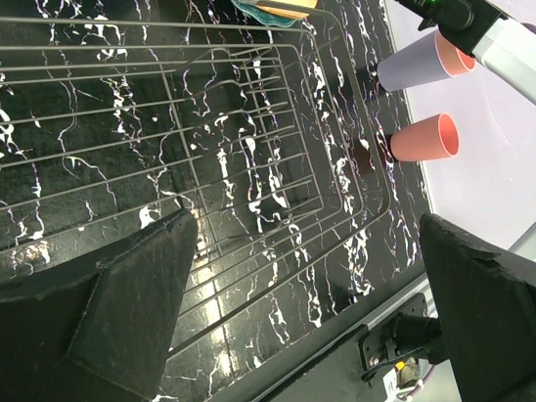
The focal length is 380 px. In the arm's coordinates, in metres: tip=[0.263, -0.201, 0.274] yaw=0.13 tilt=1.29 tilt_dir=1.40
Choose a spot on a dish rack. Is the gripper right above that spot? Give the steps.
Dish rack: pixel (138, 118)
Spot straight below the gripper: (90, 251)
Offset right in the picture: about 0.022 m
Offset up in the picture: about 0.131 m
Picture right, in the arm's axes = (cos(yaw), sin(yaw)) = (cos(0.13), sin(0.13)) = (0.992, 0.130)
Picture up, in the arm's axes = (-sin(yaw), cos(yaw)) = (-0.130, 0.992)
Move = offset right * picture right + offset up * picture up = 0.022 * (0.992, 0.130) + 0.131 * (-0.130, 0.992) = (0.005, 0.133) m
Target = tip + move = (0.263, -0.201) + (0.005, 0.133) = (0.268, -0.068) m
Distance to move = sqrt(0.005^2 + 0.133^2) = 0.133 m
Lined up (within 0.02 m)? 0.133 >= 0.02, so no
